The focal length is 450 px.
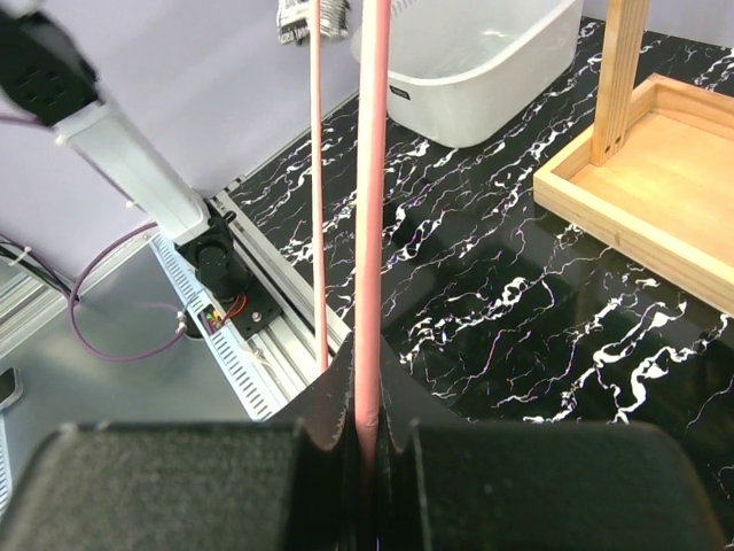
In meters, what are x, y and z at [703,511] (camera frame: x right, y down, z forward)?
(0.023, 0.016, 0.031)

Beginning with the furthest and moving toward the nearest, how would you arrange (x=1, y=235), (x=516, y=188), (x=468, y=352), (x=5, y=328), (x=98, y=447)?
(x=5, y=328), (x=1, y=235), (x=516, y=188), (x=468, y=352), (x=98, y=447)

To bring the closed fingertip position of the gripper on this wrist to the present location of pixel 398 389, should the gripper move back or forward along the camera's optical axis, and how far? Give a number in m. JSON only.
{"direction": "back", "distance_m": 0.057}

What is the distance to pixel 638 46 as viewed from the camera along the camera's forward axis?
49.8cm

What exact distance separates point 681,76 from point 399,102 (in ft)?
1.395

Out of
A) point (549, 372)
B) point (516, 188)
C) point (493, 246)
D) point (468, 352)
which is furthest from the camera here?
point (516, 188)

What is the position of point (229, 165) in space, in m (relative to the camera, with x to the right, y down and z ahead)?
(-0.292, -0.236, 0.925)

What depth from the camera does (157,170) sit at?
497 millimetres

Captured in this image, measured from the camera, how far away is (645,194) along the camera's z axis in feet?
1.872

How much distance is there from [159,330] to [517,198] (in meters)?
0.587

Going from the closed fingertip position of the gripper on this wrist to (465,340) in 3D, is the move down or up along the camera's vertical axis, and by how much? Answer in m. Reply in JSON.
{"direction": "down", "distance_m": 0.053}

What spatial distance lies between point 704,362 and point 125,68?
2.931 ft

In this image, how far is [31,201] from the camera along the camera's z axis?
0.743 m

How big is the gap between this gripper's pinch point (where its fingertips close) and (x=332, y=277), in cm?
52.0

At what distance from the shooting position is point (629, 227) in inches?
19.85

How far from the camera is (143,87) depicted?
751 mm

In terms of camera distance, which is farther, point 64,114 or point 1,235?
point 1,235

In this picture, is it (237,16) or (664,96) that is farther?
(237,16)

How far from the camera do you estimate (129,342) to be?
72.4 cm

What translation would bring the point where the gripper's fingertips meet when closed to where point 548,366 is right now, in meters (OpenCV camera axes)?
(0.199, 0.077, 0.349)

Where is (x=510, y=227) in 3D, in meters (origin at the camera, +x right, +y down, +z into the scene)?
(0.191, -0.072, 0.614)

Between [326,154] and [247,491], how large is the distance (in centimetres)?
83.7

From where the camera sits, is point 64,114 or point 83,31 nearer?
point 64,114

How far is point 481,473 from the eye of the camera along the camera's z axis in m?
0.031

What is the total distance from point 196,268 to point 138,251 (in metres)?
0.313

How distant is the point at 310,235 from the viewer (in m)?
0.727

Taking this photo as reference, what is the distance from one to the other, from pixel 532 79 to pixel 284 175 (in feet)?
1.468
